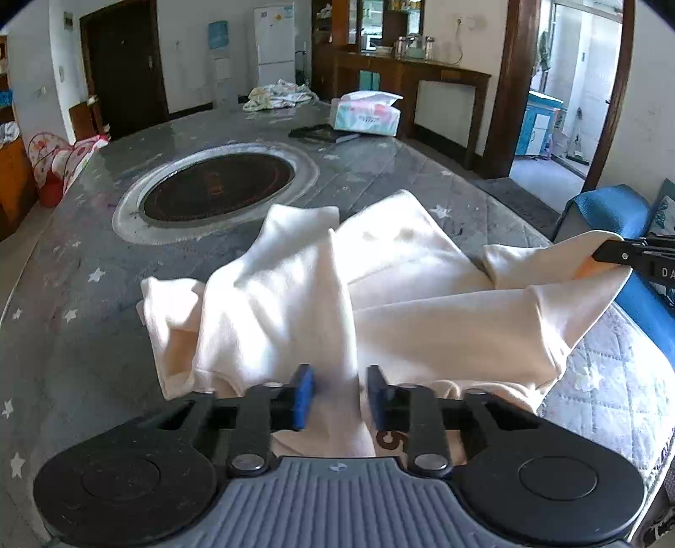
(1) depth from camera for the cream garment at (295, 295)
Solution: 194 millimeters
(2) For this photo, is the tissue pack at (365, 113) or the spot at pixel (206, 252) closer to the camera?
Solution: the spot at pixel (206, 252)
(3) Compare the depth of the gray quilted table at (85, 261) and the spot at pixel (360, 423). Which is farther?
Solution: the gray quilted table at (85, 261)
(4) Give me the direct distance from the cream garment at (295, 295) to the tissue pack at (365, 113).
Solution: 456 millimeters
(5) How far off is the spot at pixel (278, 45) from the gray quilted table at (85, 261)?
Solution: 3915 millimeters
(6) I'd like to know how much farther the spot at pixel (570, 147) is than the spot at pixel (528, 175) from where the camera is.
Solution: 512 millimeters
